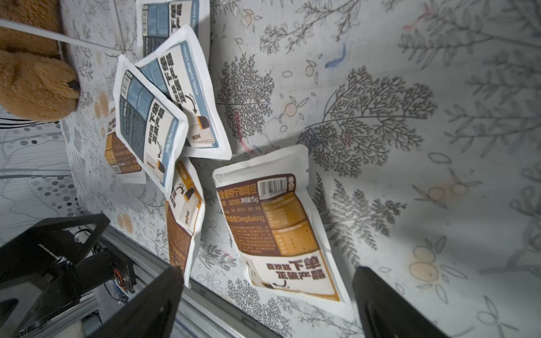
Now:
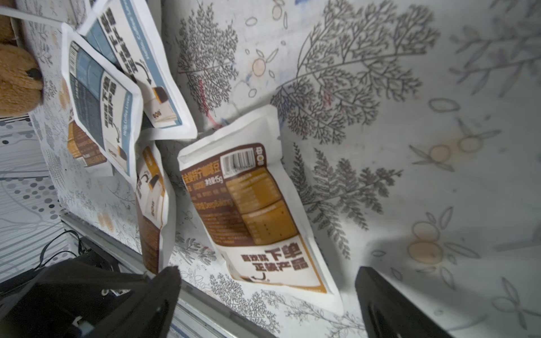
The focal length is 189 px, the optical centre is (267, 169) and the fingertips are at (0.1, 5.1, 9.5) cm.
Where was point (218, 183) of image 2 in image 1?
[254, 202]
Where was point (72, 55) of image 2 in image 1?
[125, 81]
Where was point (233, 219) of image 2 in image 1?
[263, 233]
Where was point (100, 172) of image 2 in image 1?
[132, 179]
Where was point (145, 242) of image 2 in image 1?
[176, 246]
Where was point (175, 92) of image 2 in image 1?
[217, 122]
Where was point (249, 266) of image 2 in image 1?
[272, 274]
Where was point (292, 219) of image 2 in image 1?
[314, 237]
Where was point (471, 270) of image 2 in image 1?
[460, 289]
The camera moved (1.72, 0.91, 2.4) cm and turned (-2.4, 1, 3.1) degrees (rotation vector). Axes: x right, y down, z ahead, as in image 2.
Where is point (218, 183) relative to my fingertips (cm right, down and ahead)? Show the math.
In image 1: (254, 202)
Lens distortion: small
With the camera's turn undone = (254, 202) rotated by (2.4, -1, -3.1) degrees = (252, 195)
Disparity in x = 252 − 218 = 34 px
Pixels from centre = 252 − 267 = -15 px
Depth = (focal length × move right − pixels from centre × move ahead) / disparity = (189 × 1.72 − (-15) × 2.4) / 34 = (325.08 − (-36)) / 34 = 361.08 / 34 = 10.6 cm
Right of the camera = (x − centre x) × depth / focal length = (218 − 267) × 10.6 / 189 = -2.7 cm
Down from the camera = (y − centre y) × depth / focal length = (183 − 169) × 10.6 / 189 = 0.8 cm
Offset = (right, down, depth) − fingertips = (-2.7, 0.8, 10.6) − (0.1, 5.1, 9.5) = (-2.8, -4.3, 1.1) cm
Would the fingertips close on that exact spot? no
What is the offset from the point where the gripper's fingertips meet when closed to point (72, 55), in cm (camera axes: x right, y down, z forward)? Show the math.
In image 1: (125, 81)
Lens distortion: small
With the camera's turn undone = (125, 81) rotated by (2.4, -1, -3.1) degrees = (112, 78)
Disparity in x = 112 − 72 = 40 px
Pixels from centre = 112 − 267 = -155 px
Depth = (focal length × move right − pixels from centre × move ahead) / disparity = (189 × 1.72 − (-155) × 2.4) / 40 = (325.08 − (-372)) / 40 = 697.08 / 40 = 17.4 cm
Right of the camera ≈ -18.0 cm
Down from the camera ≈ -9.8 cm
Offset = (right, down, depth) − fingertips = (-18.0, -9.8, 17.4) − (0.1, 5.1, 9.5) = (-18.1, -14.9, 7.9) cm
Would the fingertips close on that exact spot? no
